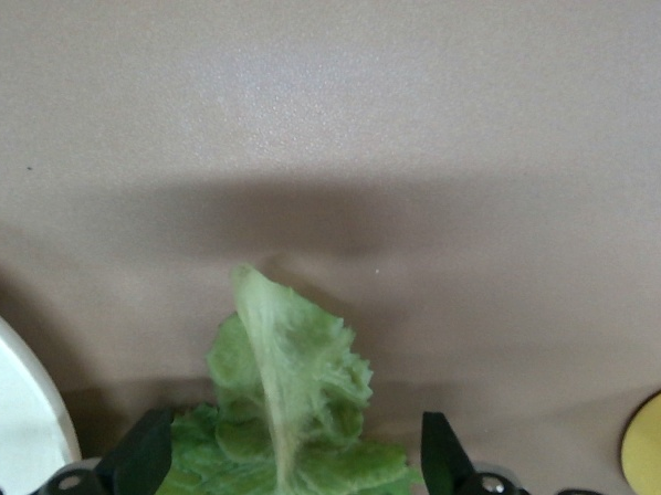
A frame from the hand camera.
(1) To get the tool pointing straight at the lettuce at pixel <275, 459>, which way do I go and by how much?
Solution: 0.3 in to the left and 0.4 in down.
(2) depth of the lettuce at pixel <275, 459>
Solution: Around 6.2 in.
